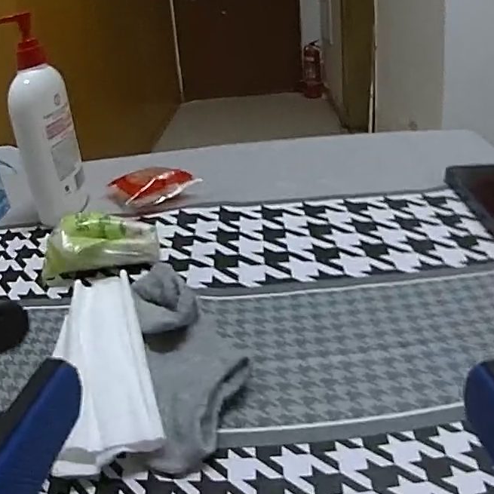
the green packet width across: 4.1 centimeters
